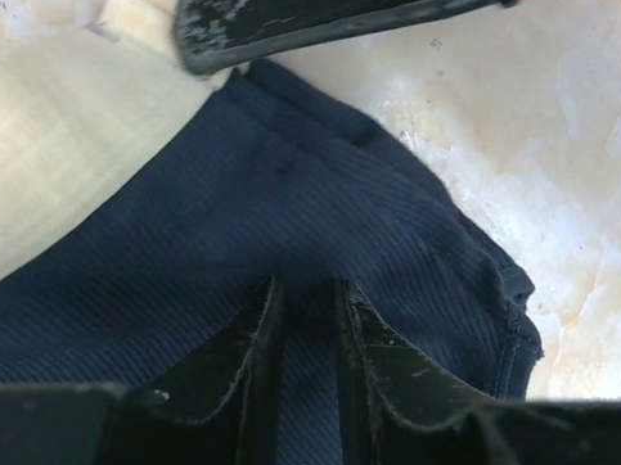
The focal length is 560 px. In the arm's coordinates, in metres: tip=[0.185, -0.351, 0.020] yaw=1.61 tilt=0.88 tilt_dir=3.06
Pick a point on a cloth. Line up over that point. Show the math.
Cloth: pixel (284, 190)
Going straight down, the gripper lands at: (307, 294)
Gap right in the picture ~ -0.007 m
Gap up in the picture ~ 0.028 m
Picture right, in the arm's axes = (cos(yaw), sin(yaw)) = (cos(1.61), sin(1.61)) = (-0.039, 0.999)
Picture up, in the arm's axes = (-sin(yaw), cos(yaw)) = (-0.999, -0.039)
Move = gap right * picture right + gap up * picture up = -0.007 * (-0.039, 0.999) + 0.028 * (-0.999, -0.039) = (-0.028, -0.008) m
New position = tip + move = (0.185, -0.351) + (-0.028, -0.008) = (0.157, -0.359) m
Distance to move = sqrt((-0.028)**2 + (-0.008)**2) = 0.029 m
Lined up before the move (within 0.02 m)? 0.029 >= 0.02, so no
